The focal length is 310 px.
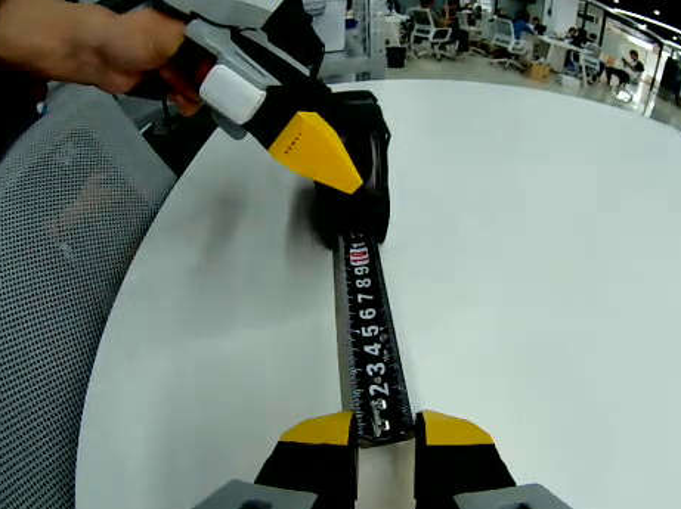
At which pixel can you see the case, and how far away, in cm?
(368,211), 18.2 cm

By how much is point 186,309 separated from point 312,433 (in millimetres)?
131

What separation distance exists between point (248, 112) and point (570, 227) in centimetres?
23.8

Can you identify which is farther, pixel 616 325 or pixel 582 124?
pixel 582 124

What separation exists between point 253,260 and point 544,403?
0.19 m

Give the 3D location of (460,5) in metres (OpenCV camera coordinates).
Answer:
(1.632, -3.846, 3.380)

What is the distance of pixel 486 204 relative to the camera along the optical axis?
0.22 m

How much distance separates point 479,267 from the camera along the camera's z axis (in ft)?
0.59

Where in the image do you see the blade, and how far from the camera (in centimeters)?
[370, 347], 13.2 centimeters

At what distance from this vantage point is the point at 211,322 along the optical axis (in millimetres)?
172

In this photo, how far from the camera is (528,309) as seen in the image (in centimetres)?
15.4

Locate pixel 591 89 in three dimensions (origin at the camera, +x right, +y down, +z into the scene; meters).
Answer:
(3.223, -2.277, 2.716)

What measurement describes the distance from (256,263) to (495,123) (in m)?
0.33

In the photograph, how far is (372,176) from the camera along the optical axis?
0.18m

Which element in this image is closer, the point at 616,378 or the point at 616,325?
the point at 616,378

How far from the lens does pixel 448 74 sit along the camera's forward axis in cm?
296.4

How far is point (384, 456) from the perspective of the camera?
11.3cm

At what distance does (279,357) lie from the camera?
0.15m

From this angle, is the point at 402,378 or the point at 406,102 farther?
the point at 406,102
